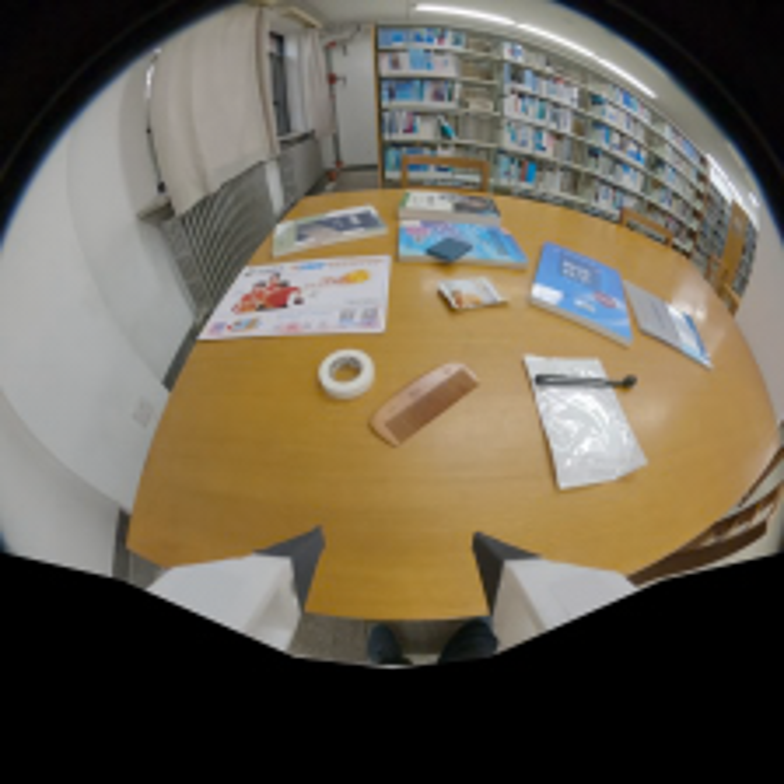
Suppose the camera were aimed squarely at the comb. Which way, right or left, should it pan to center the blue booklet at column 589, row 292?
right
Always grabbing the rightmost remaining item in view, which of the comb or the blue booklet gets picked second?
the comb
